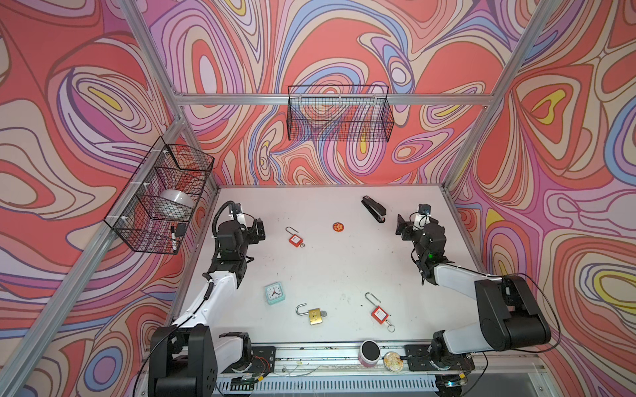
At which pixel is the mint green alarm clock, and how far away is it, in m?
(275, 294), 0.858 m
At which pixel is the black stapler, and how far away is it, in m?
(378, 211), 1.083 m
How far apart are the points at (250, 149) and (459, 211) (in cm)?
105.0
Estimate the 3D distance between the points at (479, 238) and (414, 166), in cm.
43.5
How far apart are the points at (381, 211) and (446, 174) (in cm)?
46.2
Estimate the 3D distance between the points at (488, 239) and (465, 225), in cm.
17.2
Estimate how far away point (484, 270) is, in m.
1.004
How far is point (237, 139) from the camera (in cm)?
107.8
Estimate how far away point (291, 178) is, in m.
1.251
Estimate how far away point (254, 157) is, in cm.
114.9
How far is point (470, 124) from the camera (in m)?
1.043
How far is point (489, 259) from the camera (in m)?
0.979
